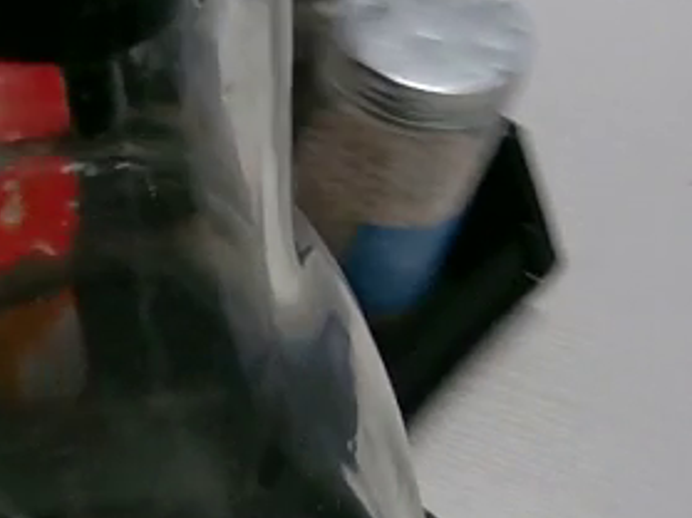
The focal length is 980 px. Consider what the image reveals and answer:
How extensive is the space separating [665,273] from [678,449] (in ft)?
0.29

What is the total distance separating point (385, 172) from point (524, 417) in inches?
5.59

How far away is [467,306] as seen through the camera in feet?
1.25

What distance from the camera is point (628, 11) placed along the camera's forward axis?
0.57m

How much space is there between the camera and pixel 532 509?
0.38m

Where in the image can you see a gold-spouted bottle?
[95,330]

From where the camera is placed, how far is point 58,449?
0.08 meters

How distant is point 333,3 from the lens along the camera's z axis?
0.30 m

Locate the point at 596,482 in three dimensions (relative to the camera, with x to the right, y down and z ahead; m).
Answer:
(0.095, 0.087, 0.393)

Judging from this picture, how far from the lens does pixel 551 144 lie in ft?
1.64

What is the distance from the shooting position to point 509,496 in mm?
382

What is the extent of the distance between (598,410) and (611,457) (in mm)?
21

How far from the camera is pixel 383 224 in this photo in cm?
32.9

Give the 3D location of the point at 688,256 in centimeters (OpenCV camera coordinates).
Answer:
(15.0, 0.0, 47.1)
